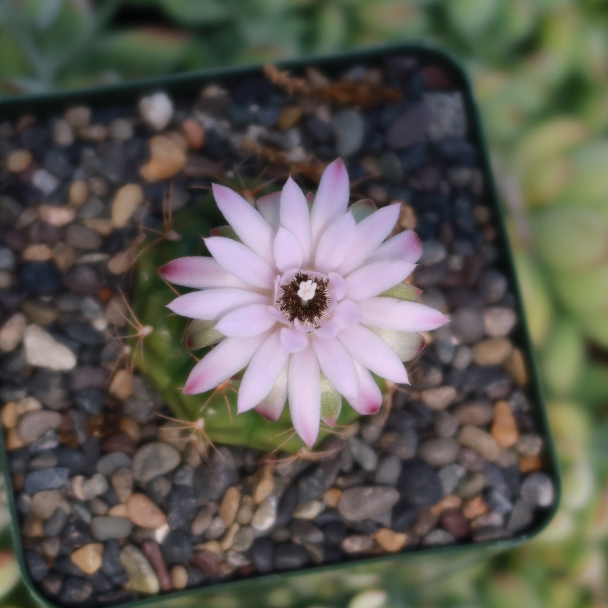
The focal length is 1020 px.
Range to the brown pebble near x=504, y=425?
19.1cm.
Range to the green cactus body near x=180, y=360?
16.4cm.
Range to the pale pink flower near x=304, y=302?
14.5cm.
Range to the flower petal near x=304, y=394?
14.6cm.
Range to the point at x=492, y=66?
24.4cm.
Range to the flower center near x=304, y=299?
14.2cm.
